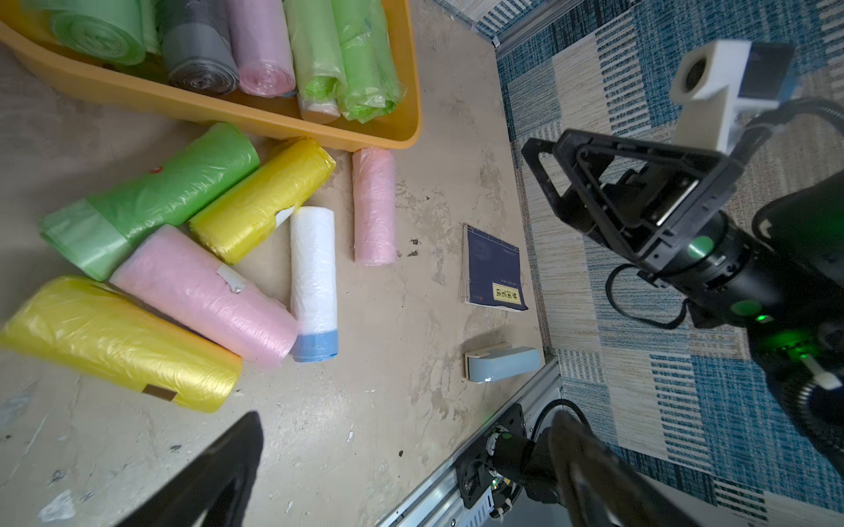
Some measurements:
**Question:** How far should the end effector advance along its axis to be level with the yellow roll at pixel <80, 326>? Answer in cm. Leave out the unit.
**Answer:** 8.1

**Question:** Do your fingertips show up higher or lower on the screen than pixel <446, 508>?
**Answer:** Higher

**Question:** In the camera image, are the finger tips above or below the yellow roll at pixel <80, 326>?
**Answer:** Below

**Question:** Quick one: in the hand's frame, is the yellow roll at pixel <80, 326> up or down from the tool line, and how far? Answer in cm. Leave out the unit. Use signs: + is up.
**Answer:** -3.0

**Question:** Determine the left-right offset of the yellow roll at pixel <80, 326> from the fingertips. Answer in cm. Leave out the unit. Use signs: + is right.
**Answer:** -20.1

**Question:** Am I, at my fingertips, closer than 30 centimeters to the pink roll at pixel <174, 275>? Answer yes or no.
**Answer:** Yes

